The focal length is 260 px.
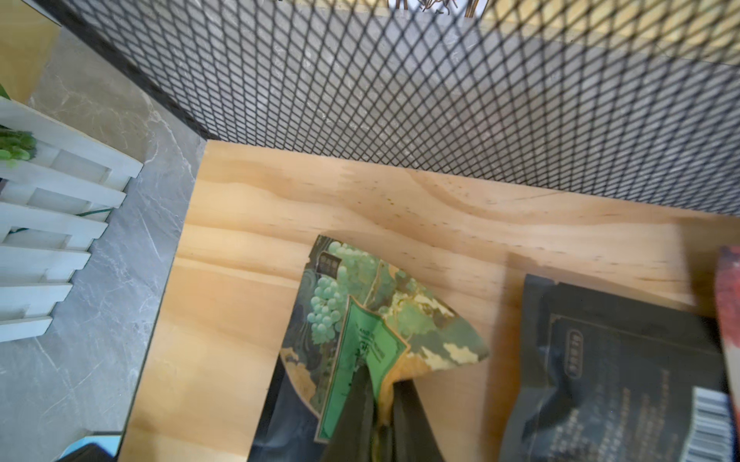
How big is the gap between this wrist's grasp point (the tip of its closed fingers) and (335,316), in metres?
0.027

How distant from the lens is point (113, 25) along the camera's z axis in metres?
0.075

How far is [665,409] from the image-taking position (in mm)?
85

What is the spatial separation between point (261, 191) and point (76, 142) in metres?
0.277

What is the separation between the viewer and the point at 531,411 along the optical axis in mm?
89

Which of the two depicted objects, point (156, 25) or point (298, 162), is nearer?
point (156, 25)

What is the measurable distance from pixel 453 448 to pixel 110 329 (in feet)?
1.209

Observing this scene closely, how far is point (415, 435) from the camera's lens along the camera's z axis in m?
0.060

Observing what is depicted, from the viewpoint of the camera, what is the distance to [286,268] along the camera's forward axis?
11.1cm

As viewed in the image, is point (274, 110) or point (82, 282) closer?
point (274, 110)

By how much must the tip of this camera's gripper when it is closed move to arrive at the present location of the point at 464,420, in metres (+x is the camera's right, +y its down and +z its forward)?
(0.032, 0.015, 0.002)

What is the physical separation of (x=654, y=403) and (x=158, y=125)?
1.504ft

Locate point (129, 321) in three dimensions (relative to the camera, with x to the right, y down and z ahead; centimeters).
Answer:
(-27.0, 9.1, 28.2)

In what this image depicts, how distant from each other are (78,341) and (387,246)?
15.05 inches

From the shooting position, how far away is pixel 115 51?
84 mm

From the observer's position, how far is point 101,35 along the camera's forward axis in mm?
79

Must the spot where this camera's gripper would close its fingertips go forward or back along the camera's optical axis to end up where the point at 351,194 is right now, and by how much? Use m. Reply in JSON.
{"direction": "forward", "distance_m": 0.020}

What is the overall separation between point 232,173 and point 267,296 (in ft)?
0.183

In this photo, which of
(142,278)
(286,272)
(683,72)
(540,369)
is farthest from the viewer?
(142,278)

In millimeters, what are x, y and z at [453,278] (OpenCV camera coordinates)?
(31, 18, 106)

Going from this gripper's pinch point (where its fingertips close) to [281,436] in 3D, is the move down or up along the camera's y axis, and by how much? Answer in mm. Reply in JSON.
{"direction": "down", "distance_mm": 21}

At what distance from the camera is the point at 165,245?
293 millimetres

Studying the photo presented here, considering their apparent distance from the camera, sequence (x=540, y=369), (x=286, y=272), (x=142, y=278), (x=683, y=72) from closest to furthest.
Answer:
(x=683, y=72) → (x=540, y=369) → (x=286, y=272) → (x=142, y=278)

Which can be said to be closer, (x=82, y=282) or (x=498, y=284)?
(x=498, y=284)

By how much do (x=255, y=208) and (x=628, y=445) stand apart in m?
0.159

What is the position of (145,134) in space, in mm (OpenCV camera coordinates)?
(-282, -110, 315)

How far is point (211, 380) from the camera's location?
106mm
